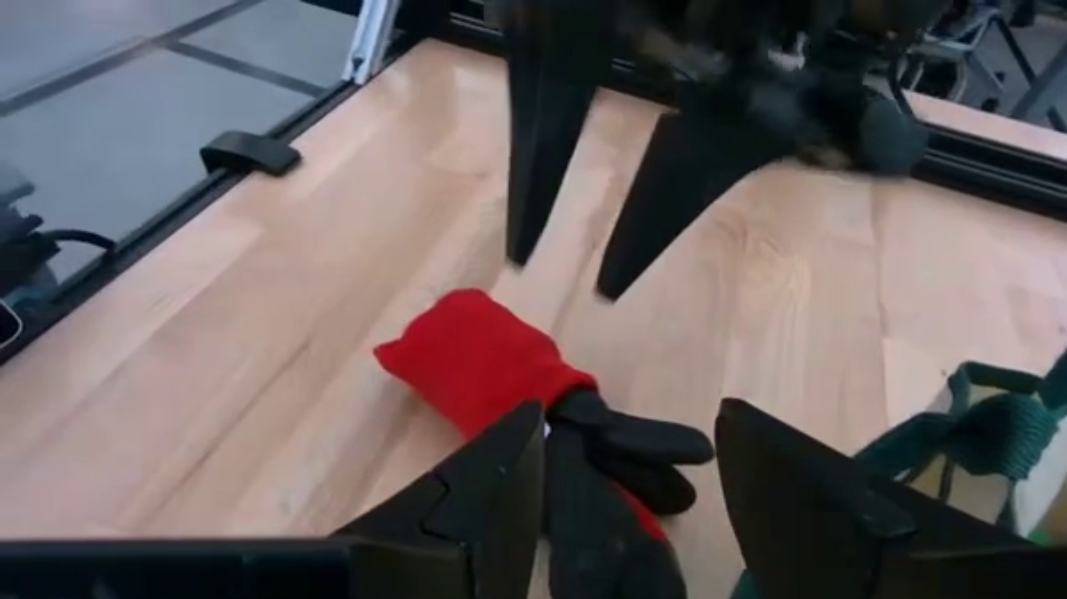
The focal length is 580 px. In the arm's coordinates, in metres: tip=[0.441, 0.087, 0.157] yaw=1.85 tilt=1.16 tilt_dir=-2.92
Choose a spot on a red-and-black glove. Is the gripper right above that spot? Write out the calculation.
Red-and-black glove: at (481, 363)
Going straight down, the gripper lands at: (570, 594)
Offset right in the picture ≈ -0.036 m
Offset up in the picture ≈ 0.092 m
Picture right, in the arm's axes = (cos(yaw), sin(yaw)) = (cos(1.85), sin(1.85)) = (-0.276, 0.961)
Picture up, in the arm's axes = (-sin(yaw), cos(yaw)) = (-0.961, -0.276)
Move = offset right * picture right + offset up * picture up = -0.036 * (-0.276, 0.961) + 0.092 * (-0.961, -0.276) = (-0.078, -0.060) m
Target = tip + move = (0.441, 0.087) + (-0.078, -0.060) = (0.363, 0.027) m
Length of the move = sqrt((-0.078)^2 + (-0.060)^2) = 0.098 m
Lined up (within 0.02 m)? 0.098 >= 0.02, so no
